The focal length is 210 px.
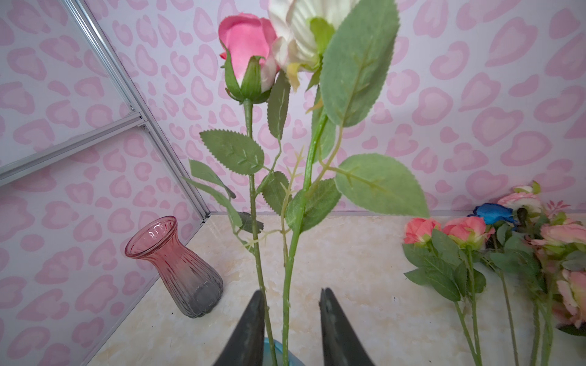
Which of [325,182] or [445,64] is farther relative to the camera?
[445,64]

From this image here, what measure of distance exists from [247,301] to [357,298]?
0.245 m

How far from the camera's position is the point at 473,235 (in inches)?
15.41

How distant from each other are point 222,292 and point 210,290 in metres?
0.052

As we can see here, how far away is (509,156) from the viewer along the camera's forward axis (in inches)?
16.54

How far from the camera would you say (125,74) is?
612 mm

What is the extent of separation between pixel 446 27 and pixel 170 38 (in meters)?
0.609

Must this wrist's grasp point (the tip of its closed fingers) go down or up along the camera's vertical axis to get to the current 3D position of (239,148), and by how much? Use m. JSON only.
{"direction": "up", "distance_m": 0.074}

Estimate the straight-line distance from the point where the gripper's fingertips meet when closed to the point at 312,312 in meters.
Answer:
0.370

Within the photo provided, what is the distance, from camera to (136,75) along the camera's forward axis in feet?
2.005

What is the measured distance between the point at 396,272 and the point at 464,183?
0.855ft

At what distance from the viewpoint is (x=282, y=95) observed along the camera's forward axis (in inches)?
6.41

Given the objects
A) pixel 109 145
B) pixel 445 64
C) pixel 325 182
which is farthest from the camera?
pixel 109 145

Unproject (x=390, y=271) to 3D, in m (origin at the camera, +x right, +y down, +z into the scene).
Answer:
(0.209, 0.172, 0.430)

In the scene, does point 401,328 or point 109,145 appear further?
point 109,145

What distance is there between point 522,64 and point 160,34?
2.513 ft

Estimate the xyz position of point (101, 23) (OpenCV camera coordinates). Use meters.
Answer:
(-0.513, -0.409, 0.556)

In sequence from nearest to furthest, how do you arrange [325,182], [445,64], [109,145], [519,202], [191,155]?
[325,182]
[445,64]
[519,202]
[109,145]
[191,155]

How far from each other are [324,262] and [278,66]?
43.7 cm

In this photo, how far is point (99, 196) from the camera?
22.58 inches

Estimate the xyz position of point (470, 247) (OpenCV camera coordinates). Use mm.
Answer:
(344, 114, 393)

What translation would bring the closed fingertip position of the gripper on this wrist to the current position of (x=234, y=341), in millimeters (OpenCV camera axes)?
(-17, -4, -29)

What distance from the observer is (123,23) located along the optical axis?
0.540 metres

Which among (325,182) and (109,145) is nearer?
(325,182)

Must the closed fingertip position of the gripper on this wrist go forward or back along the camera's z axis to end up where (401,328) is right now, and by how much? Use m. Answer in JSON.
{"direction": "forward", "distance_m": 0.254}

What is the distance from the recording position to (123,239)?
61.9 centimetres

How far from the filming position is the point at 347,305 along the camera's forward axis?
15.80 inches
